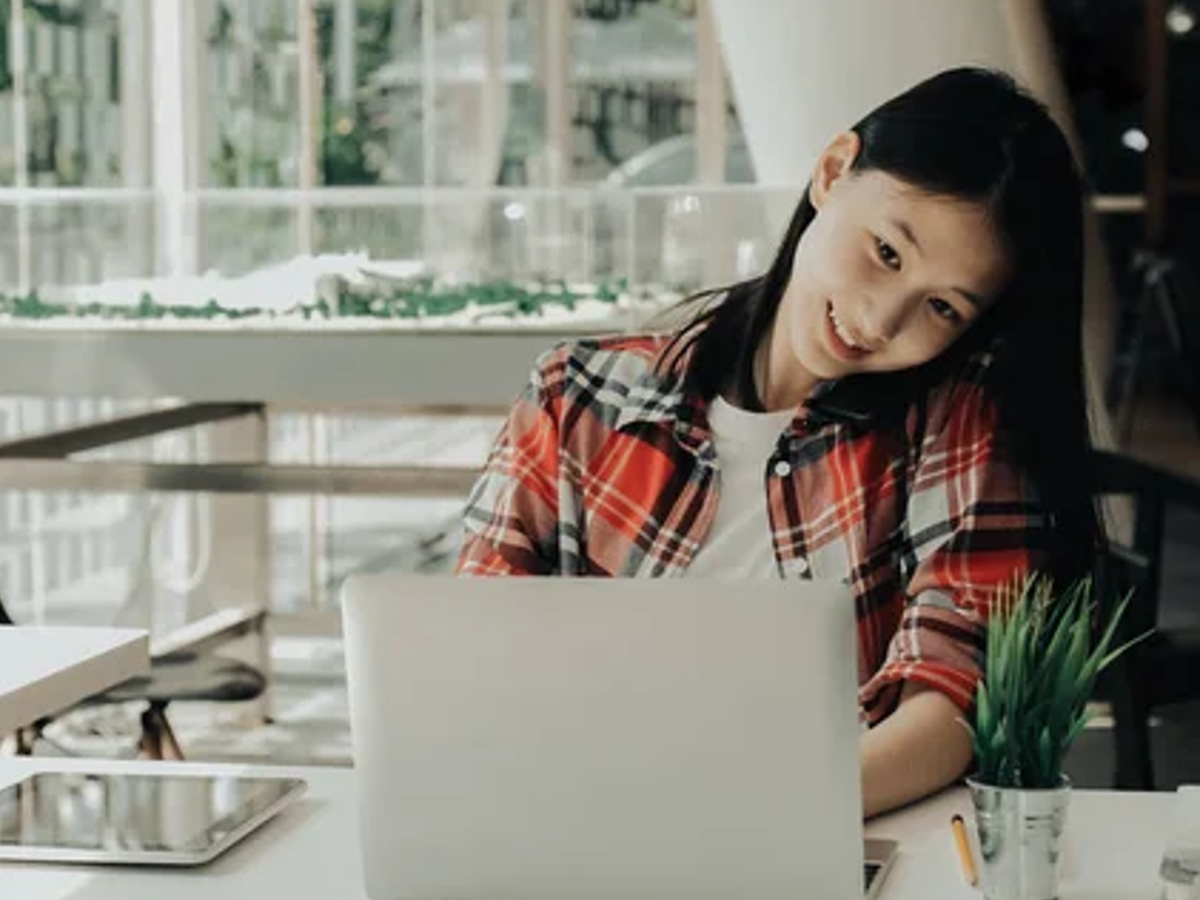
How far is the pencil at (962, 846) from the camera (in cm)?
181.8
